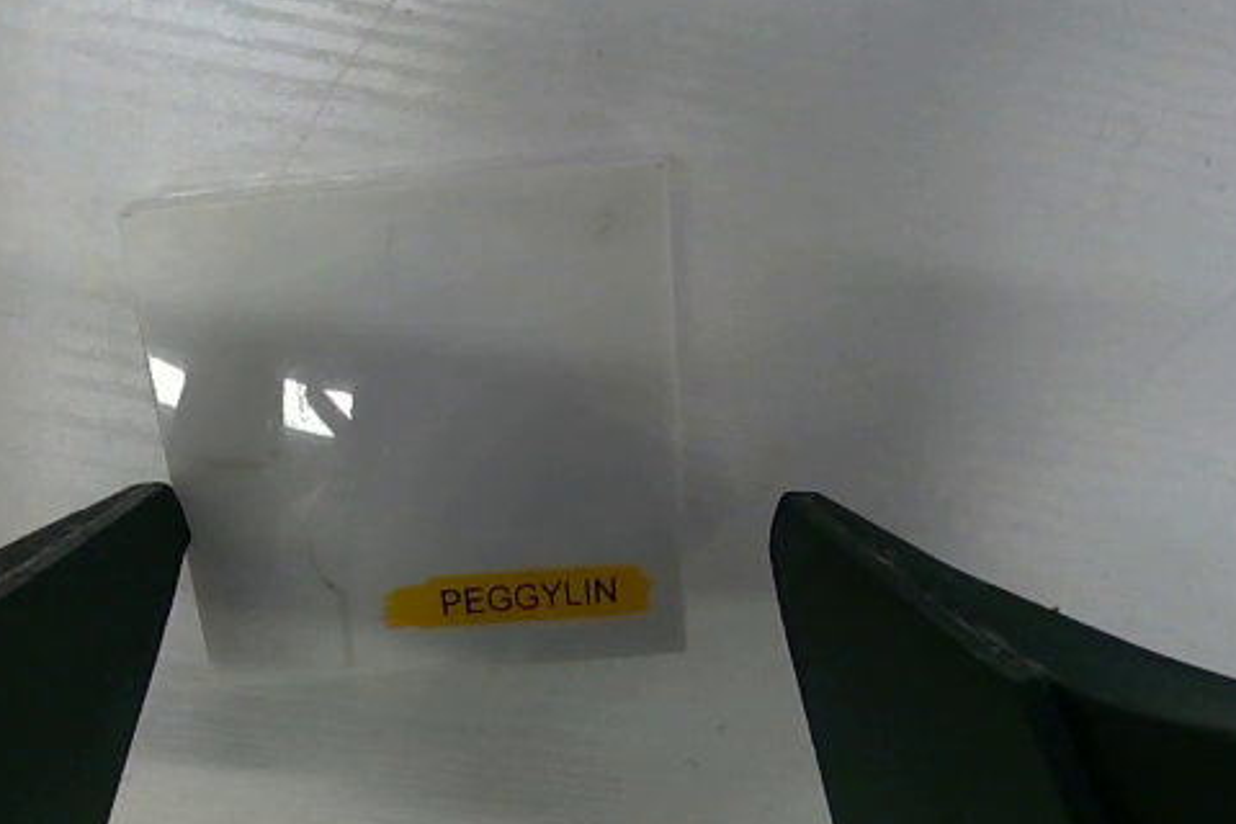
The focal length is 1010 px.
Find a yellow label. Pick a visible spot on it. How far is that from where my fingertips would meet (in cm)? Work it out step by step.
Where the fingertips would meet: pixel (475, 509), depth: about 14.9 cm
Yellow label: pixel (611, 590), depth: about 16.5 cm
Forward = object depth - fingertip depth = 16.5 - 14.9 = 1.6 cm
Right of the fingertips: about 2.2 cm
Down from the fingertips: about 1.5 cm
Straight-line distance = sqrt(forward^2 + right^2 + down^2) = sqrt(1.6^2 + 2.2^2 + 1.5^2) = 3.1 cm
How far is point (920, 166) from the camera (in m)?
0.144
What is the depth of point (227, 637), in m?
0.168
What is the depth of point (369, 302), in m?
0.150
